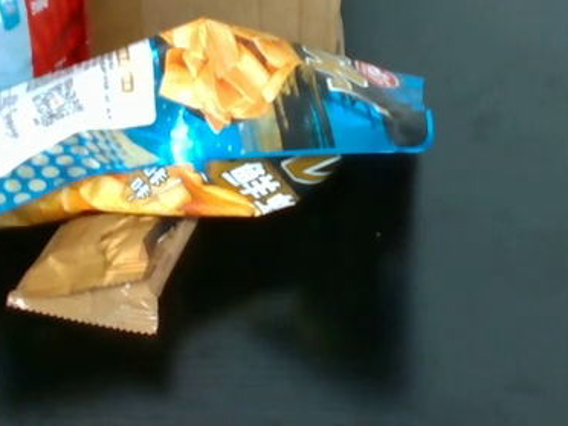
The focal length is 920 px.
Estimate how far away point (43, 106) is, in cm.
36.4
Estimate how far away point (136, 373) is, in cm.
35.3
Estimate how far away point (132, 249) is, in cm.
36.5
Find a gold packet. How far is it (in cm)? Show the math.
Location: (106, 266)
Edges: (88, 322), (112, 213)
Size in the image = √((112 - 88)² + (322 - 213)²) = 112 px
Real size ≈ 4.4 cm
Depth = focal length × real size / size in the image = 920 × 4.4 / 112 = 36.1 cm
